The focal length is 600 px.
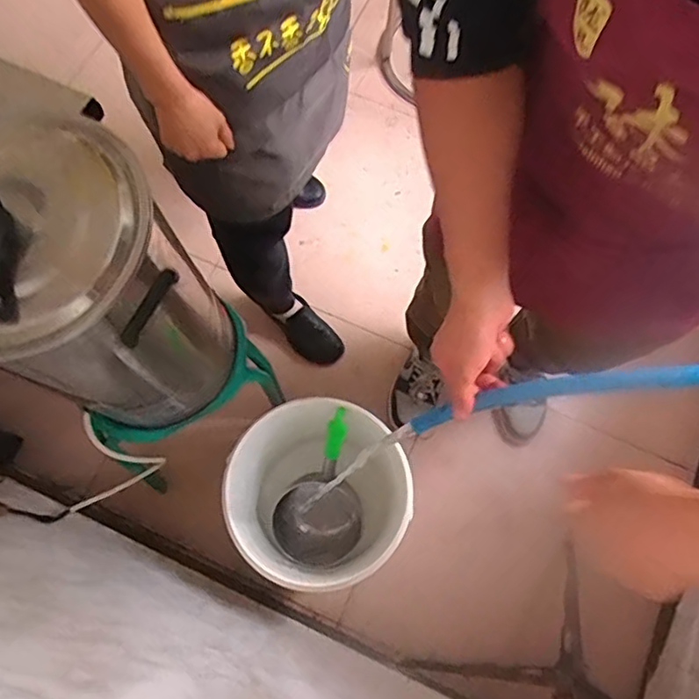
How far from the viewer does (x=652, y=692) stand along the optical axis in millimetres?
1120

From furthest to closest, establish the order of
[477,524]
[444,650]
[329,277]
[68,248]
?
[329,277] → [477,524] → [444,650] → [68,248]

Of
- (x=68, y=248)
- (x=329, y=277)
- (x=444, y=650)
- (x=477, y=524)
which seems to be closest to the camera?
(x=68, y=248)

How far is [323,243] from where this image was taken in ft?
4.864

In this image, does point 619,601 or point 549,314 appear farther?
point 619,601

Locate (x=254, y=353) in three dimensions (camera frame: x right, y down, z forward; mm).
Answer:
(-152, 6, 962)

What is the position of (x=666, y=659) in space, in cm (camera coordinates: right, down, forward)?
(60.3, 59.0, 114.6)

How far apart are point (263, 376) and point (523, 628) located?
758 mm

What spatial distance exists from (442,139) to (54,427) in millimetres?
1228

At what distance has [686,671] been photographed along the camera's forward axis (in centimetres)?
109.3

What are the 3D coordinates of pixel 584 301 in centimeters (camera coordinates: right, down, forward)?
(28.0, -5.7, 72.0)

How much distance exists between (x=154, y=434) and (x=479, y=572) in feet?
2.524

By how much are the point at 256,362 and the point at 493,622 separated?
749 mm

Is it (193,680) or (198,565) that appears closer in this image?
(193,680)

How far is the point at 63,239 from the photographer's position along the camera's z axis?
0.530m

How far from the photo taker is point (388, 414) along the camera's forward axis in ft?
4.259

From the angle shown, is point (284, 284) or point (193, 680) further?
point (284, 284)

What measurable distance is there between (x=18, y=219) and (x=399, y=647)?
1058 millimetres

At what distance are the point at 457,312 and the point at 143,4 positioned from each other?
45.1 cm

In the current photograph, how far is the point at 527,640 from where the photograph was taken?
1.208 metres

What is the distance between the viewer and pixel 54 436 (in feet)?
4.572

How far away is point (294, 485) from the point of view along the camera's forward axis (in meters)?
1.176

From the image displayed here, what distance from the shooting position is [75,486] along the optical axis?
4.335 ft
